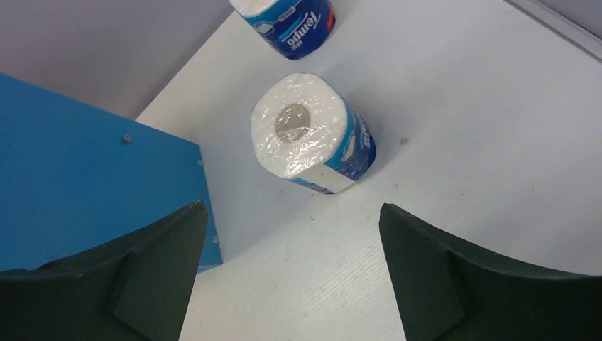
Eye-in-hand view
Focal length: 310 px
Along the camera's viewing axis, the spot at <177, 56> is 56.3 cm out.
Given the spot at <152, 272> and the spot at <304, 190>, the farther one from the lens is the spot at <304, 190>.
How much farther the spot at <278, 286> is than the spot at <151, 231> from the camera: 29.5 cm.
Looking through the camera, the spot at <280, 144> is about 30.4 cm away.
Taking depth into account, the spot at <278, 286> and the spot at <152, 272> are 32.8 cm apart.
